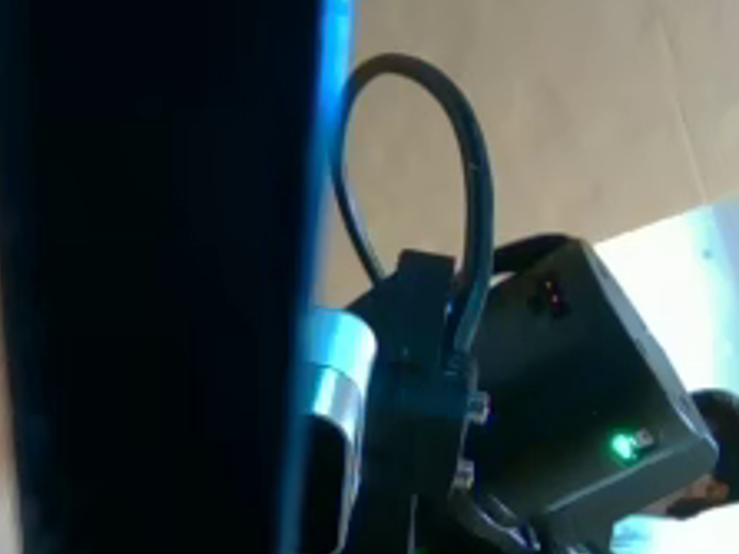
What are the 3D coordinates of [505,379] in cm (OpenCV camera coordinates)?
(3.1, 2.5, 27.0)

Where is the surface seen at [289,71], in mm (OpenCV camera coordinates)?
(-3, -8, 44)

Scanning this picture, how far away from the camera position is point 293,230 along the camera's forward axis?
0.05 metres

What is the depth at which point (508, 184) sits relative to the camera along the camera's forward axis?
935mm

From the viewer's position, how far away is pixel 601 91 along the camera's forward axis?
2.929ft

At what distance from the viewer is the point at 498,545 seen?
0.902 feet

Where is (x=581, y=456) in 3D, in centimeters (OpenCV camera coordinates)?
(4.8, 4.2, 26.7)

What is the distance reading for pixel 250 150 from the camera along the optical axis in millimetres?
45

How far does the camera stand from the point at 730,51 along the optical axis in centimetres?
88.4

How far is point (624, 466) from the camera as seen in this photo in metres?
0.27

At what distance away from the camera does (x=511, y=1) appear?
84.6cm

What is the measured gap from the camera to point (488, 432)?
0.883ft
